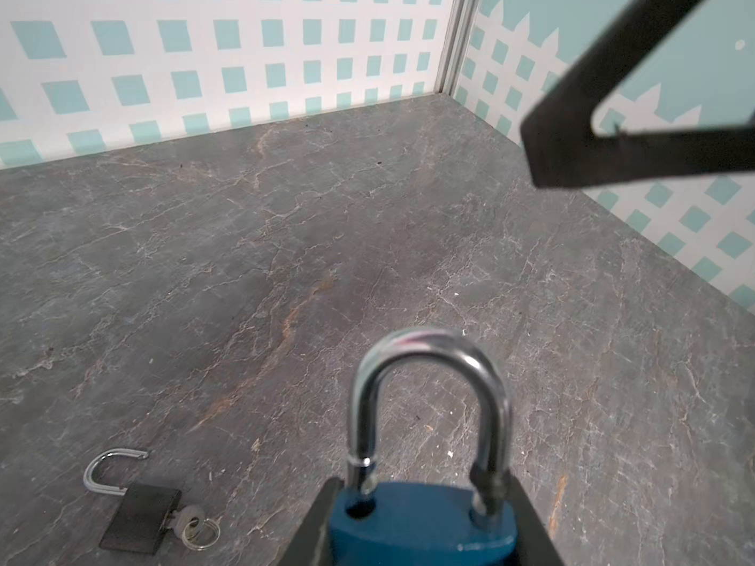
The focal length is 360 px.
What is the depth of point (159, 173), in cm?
39.9
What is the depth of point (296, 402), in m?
0.281
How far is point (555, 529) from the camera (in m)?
0.266
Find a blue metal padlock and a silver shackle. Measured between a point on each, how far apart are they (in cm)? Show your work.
Blue metal padlock: pixel (422, 540), depth ≈ 6.9 cm
Silver shackle: pixel (443, 346), depth ≈ 6.6 cm
Offset across the image ≈ 3.5 cm
Depth offset = 6.9 − 6.6 = 0.3 cm
Total distance = √(offset across the image² + depth offset²) = √(3.5² + 0.3²) = 3.5 cm
